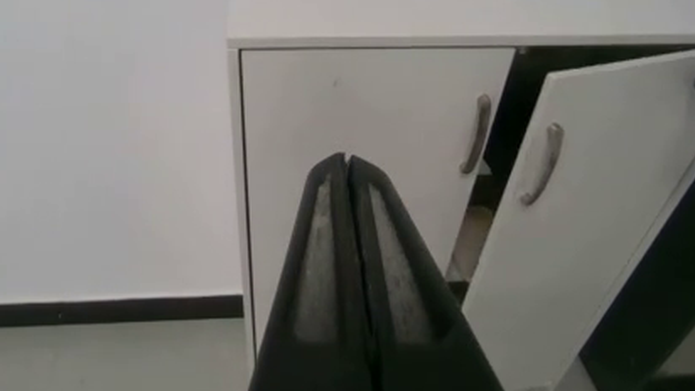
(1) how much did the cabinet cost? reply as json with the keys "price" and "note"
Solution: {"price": null, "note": "can't tell the price from a photo"}
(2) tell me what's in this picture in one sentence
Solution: a closed gripper points at a white cabinet with two doors, the right one partly open, next to a plain wall.
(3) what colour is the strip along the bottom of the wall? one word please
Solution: black
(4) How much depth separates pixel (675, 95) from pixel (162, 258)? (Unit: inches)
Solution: 16.7 inches.
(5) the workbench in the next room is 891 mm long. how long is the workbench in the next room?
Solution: it's 891 mm long.
